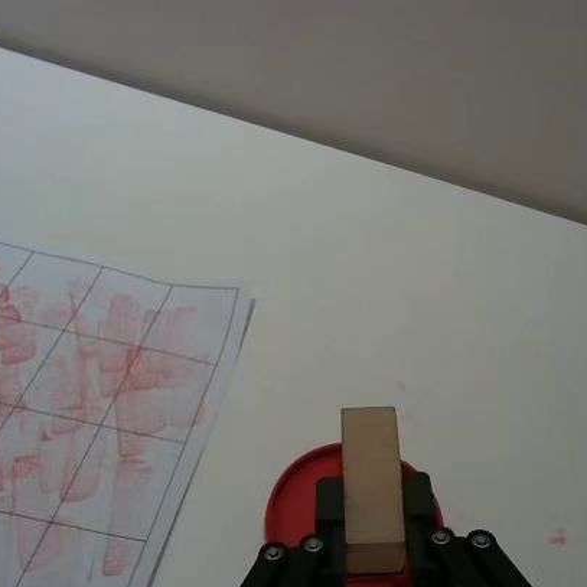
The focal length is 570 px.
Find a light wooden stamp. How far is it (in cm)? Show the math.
Pixel: (372, 483)
Endpoints: (369, 406), (376, 574)
Size in pixels = sqrt((376 - 369)^2 + (574 - 406)^2) = 168 px
Physical size ≈ 5.0 cm
Distance = focal length * physical size / size in pixels = 570 * 5.0 / 168 = 17.0 cm
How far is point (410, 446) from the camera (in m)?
0.235
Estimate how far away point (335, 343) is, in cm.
26.2
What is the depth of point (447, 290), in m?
0.292
